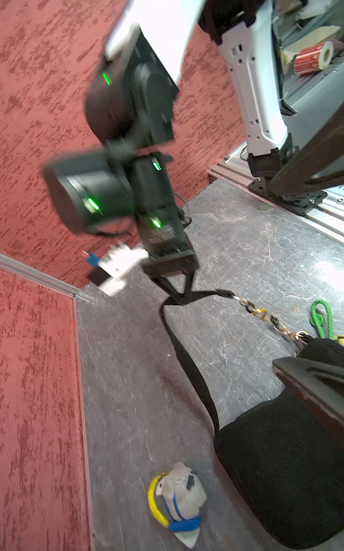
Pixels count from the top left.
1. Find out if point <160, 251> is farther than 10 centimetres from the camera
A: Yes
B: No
A
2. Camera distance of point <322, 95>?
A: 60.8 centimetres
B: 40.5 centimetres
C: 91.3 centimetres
A
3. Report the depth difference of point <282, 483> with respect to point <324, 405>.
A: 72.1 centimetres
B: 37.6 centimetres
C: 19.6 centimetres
C
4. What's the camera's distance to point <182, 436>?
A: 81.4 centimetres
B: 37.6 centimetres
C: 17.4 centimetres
B
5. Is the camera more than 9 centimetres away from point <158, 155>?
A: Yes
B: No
A
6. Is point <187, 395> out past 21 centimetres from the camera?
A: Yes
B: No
A
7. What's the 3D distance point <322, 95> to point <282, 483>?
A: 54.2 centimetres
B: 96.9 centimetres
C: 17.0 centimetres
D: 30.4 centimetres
B
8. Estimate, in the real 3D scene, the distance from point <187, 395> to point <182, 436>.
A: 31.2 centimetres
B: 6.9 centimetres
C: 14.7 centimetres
B
